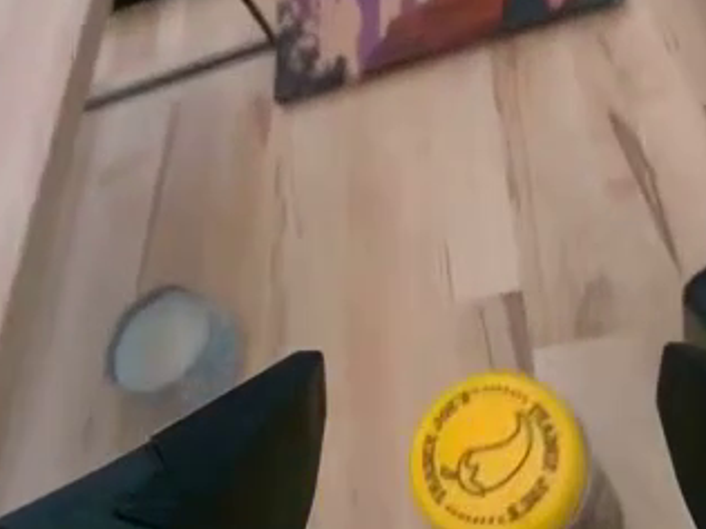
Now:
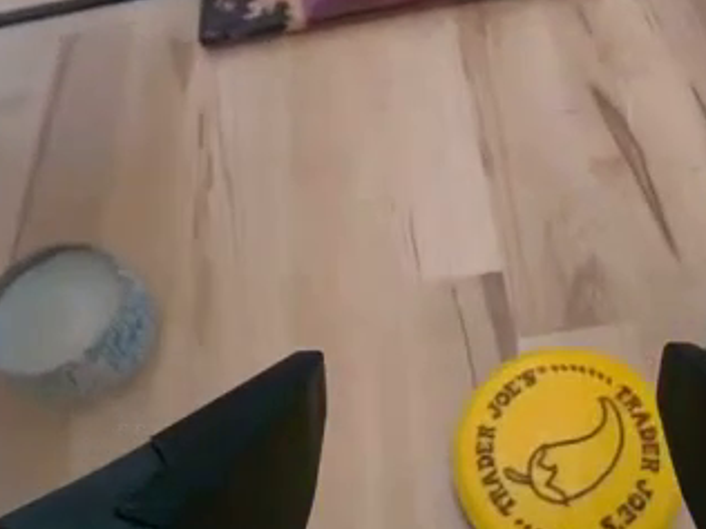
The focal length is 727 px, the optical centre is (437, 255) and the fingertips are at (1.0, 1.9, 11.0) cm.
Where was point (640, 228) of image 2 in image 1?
[647, 243]
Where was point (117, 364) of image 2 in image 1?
[210, 382]
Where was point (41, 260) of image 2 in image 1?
[151, 299]
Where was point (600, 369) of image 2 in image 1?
[520, 388]
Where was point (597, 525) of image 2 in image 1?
[504, 511]
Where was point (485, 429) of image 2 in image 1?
[431, 438]
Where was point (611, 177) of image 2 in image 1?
[623, 197]
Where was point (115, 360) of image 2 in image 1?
[208, 379]
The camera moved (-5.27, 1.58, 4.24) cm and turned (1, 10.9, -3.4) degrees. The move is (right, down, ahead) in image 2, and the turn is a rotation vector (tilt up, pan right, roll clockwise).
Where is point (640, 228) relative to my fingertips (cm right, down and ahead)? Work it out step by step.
Match in image 1: (647, 243)
Lens distortion: small
Corrected for the turn = (647, 243) rotated by (-1, -10.9, 3.4) degrees = (503, 264)
Parallax in x = 503 - 640 = -137 px
Pixels from centre = 503 - 437 = 66 px
Depth = (focal length × move right - pixels from centre × move ahead) / parallax = (727 × (-5.27) - 66 × 4.24) / (-137) = (-3831.29 - 279.84) / (-137) = -4111.13 / (-137) = 30.0 cm
Right of the camera = (x - centre x) × depth / focal length = (640 - 437) × 30.0 / 727 = 8.4 cm
Down from the camera = (y - centre y) × depth / focal length = (228 - 255) × 30.0 / 727 = -1.1 cm
From the fingertips = (right, down, depth) - fingertips = (8.4, -1.1, 30.0) - (1.0, 1.9, 11.0) = (7.4, -3.0, 19.0) cm
Between the fingers? no
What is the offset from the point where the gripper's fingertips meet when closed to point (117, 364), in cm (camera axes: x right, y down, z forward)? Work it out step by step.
Match in image 1: (210, 382)
Lens distortion: small
Corrected for the turn = (210, 382) rotated by (-1, -10.9, 3.4) degrees = (37, 387)
Parallax in x = 37 - 117 = -80 px
Pixels from centre = 37 - 437 = -400 px
Depth = (focal length × move right - pixels from centre × move ahead) / parallax = (727 × (-5.27) - (-400) × 4.24) / (-80) = (-3831.29 - (-1696)) / (-80) = -2135.29 / (-80) = 26.7 cm
Right of the camera = (x - centre x) × depth / focal length = (117 - 437) × 26.7 / 727 = -11.8 cm
Down from the camera = (y - centre y) × depth / focal length = (364 - 255) × 26.7 / 727 = 4.0 cm
From the fingertips = (right, down, depth) - fingertips = (-11.8, 4.0, 26.7) - (1.0, 1.9, 11.0) = (-12.8, 2.1, 15.7) cm
Between the fingers? no
